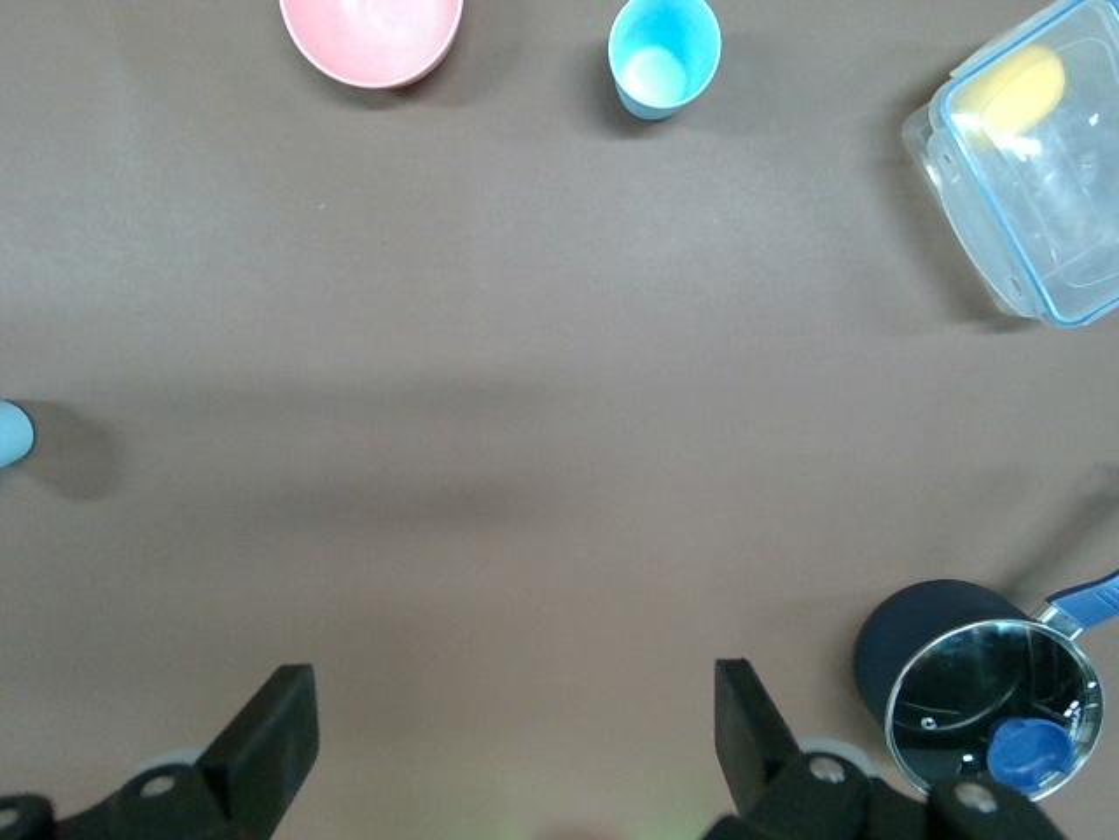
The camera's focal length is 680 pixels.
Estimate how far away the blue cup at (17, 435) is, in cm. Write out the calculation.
Actual span ~ 4.8 cm
Edges: (17, 406), (17, 461)
Span in pixels = 461 - 406 = 55 px
Depth = focal length * actual span / span in pixels = 680 * 4.8 / 55 = 59.3 cm
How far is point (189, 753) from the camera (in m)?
0.670
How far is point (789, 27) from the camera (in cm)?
52.3
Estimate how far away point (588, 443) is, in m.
0.594
